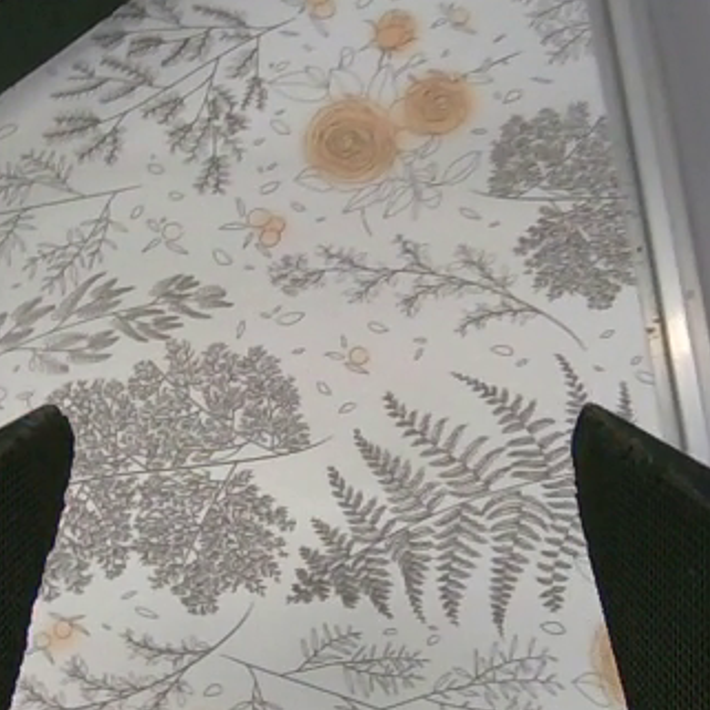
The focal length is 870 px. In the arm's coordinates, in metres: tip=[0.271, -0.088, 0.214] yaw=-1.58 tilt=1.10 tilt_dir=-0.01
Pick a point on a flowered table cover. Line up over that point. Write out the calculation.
Flowered table cover: pixel (293, 231)
Going straight down, the gripper lands at: (327, 478)
Gap right in the picture ~ -0.014 m
Gap up in the picture ~ 0.102 m
Picture right, in the arm's axes = (cos(yaw), sin(yaw)) = (cos(-1.58), sin(-1.58)) = (-0.009, -1.000)
Picture up, in the arm's axes = (-sin(yaw), cos(yaw)) = (1.000, -0.009)
Move = gap right * picture right + gap up * picture up = -0.014 * (-0.009, -1.000) + 0.102 * (1.000, -0.009) = (0.102, 0.013) m
New position = tip + move = (0.271, -0.088) + (0.102, 0.013) = (0.373, -0.075) m
Distance to move = sqrt(0.102**2 + 0.013**2) = 0.103 m
Already lined up (within 0.02 m)? 0.103 >= 0.02, so no
